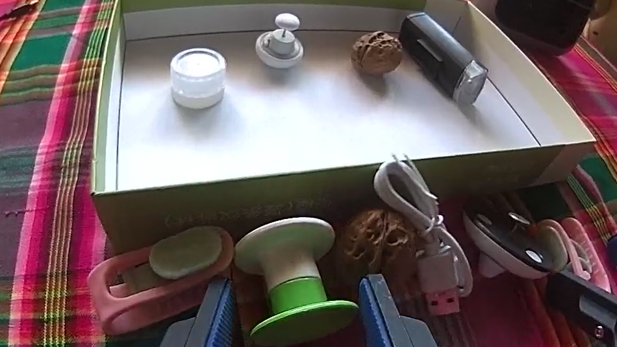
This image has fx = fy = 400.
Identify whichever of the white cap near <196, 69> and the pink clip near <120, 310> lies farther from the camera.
the white cap
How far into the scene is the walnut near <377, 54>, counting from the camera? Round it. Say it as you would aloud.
twenty-one centimetres
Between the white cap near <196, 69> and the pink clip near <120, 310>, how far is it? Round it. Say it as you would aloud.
eleven centimetres
